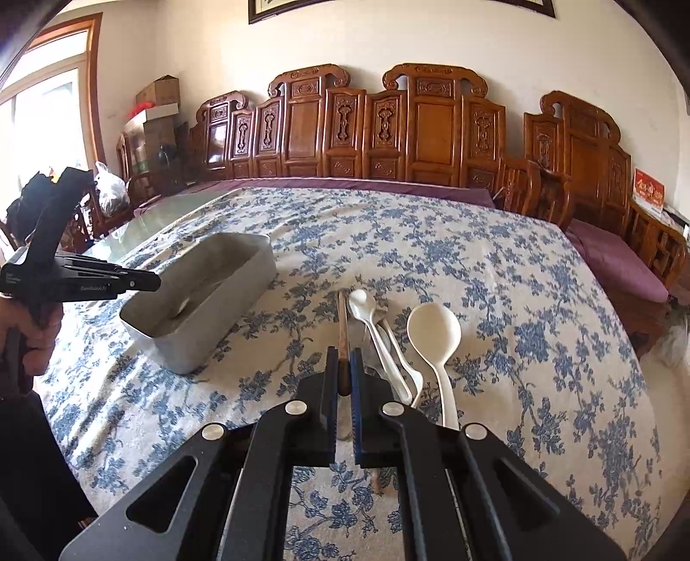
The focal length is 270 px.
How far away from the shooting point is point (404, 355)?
0.802 feet

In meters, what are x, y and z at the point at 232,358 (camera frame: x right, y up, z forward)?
(-0.112, -0.068, 0.248)

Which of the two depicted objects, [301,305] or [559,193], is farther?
[559,193]

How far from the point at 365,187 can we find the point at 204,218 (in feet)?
2.415

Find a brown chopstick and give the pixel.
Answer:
(344, 341)

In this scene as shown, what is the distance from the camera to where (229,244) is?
0.379 metres

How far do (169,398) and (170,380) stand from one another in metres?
0.023

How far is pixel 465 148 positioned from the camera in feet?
3.353

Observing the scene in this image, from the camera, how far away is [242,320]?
0.293m

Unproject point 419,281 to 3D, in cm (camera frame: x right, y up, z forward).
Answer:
(10.0, 1.3, 34.0)

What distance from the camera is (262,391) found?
0.218 metres

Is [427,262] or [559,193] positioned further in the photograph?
[559,193]

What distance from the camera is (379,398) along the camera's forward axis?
0.087 meters

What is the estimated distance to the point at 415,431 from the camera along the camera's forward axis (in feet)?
0.223

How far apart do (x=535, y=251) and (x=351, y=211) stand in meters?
0.390

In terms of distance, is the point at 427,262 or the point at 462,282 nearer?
the point at 462,282

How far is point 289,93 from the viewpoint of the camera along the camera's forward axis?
1.205 metres

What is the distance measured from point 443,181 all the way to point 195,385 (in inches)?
49.60
